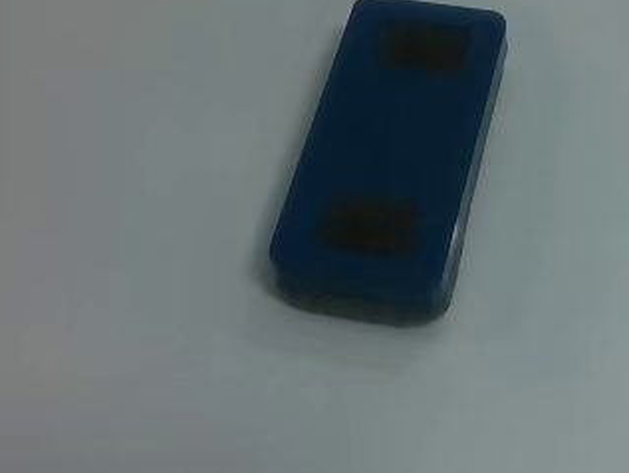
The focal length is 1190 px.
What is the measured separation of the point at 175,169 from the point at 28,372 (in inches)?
3.50

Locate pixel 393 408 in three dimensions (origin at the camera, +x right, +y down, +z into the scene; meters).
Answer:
(0.025, 0.054, 0.377)

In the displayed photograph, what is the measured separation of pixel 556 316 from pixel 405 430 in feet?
0.206

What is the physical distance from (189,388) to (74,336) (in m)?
0.045

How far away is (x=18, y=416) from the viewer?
39.2cm

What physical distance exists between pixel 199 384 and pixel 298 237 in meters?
0.057

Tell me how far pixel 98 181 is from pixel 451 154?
13.2cm

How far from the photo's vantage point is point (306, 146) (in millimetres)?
405

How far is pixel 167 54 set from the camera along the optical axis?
47.3 centimetres

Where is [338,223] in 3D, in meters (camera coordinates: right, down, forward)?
(0.008, -0.004, 0.387)

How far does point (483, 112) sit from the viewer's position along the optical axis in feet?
1.329

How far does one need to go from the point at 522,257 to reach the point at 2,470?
17.8 centimetres

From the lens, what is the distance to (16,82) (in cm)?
47.4

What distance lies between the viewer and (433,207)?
1.264ft

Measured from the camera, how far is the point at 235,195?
16.99 inches

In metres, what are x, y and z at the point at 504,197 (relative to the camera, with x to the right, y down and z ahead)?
(0.067, -0.013, 0.417)

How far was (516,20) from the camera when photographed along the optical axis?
1.515 ft

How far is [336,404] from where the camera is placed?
0.381 meters
